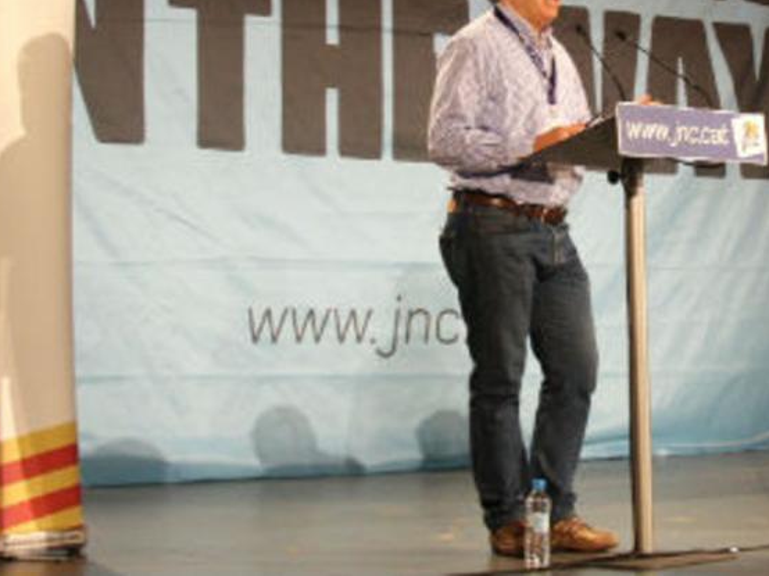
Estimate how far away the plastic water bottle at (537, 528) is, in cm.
374.0
